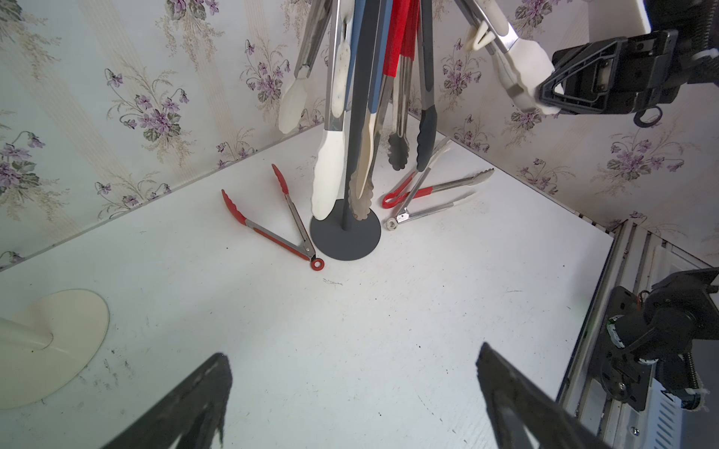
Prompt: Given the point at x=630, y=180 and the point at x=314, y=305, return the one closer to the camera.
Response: The point at x=314, y=305.

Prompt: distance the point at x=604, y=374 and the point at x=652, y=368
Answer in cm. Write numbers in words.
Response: Eight centimetres.

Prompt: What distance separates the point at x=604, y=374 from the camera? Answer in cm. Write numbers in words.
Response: Thirty-eight centimetres.

